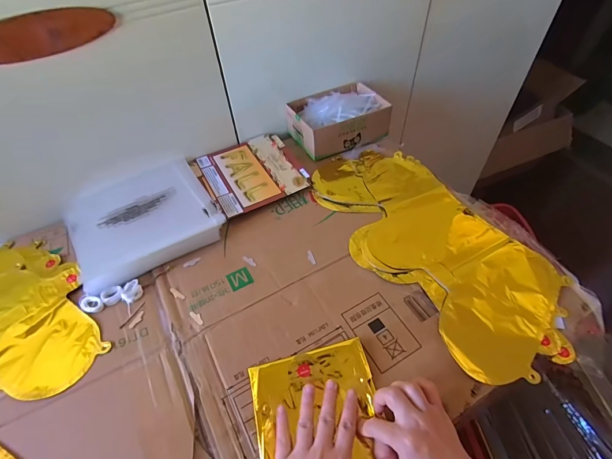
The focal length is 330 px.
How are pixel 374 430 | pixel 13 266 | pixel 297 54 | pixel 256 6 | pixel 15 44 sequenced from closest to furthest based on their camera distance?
pixel 374 430
pixel 15 44
pixel 13 266
pixel 256 6
pixel 297 54

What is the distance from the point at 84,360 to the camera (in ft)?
1.409

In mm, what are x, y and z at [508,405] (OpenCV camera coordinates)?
(356, 310, 584)

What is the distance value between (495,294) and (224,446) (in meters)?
0.399

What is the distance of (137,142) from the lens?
0.671 m

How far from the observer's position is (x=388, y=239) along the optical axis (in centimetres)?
53.2

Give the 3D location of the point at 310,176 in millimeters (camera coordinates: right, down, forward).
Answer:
(8, -101, 635)

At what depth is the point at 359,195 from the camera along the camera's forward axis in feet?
1.972

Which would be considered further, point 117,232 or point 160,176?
point 160,176

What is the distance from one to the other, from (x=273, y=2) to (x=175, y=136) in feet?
1.111

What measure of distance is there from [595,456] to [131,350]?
30.51 inches

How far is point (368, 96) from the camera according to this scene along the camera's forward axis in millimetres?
704

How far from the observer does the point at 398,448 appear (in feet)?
1.085

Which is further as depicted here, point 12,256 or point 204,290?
point 12,256

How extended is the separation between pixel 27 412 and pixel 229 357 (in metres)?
0.241

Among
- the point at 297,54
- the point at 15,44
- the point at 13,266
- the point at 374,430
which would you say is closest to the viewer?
the point at 374,430

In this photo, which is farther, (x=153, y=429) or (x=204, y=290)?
(x=204, y=290)

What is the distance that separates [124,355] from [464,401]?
0.427 metres

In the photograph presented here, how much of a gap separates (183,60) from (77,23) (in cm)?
22.2

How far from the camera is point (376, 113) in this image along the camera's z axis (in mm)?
657

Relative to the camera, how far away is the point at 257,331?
0.445 metres

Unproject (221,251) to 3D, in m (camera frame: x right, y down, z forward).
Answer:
(-0.136, 0.035, 0.535)

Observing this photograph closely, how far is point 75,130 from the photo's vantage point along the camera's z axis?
1.951 ft
